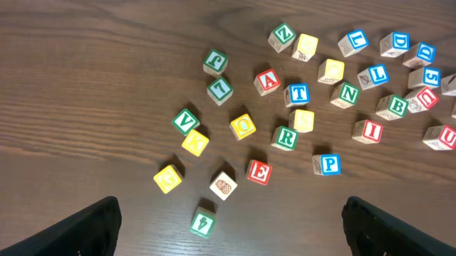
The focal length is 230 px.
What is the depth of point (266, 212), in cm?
36.5
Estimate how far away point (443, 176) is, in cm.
39.3
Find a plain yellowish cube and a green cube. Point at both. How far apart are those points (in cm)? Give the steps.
Plain yellowish cube: at (168, 178), depth ≈ 33.2 cm
Green cube: at (186, 121), depth ≈ 34.4 cm
Offset in the image plane ≈ 8.4 cm
Depth offset = 34.4 - 33.2 = 1.2 cm
Distance = √(offset in the image plane² + depth offset²) = √(8.4² + 1.2²) = 8.5 cm
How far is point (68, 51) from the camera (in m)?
0.38
